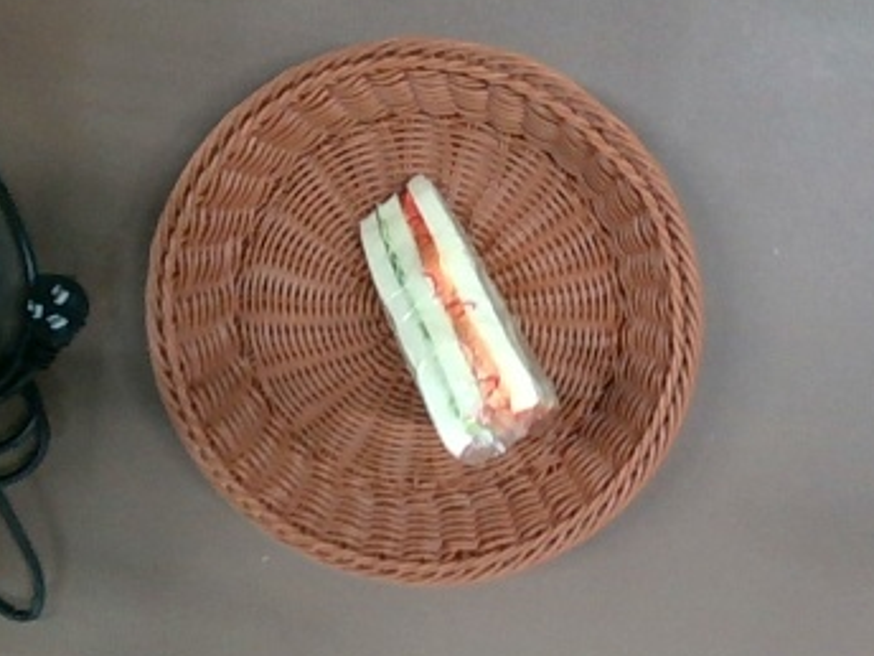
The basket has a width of 0.292 m.
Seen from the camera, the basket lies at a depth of 0.567 m.
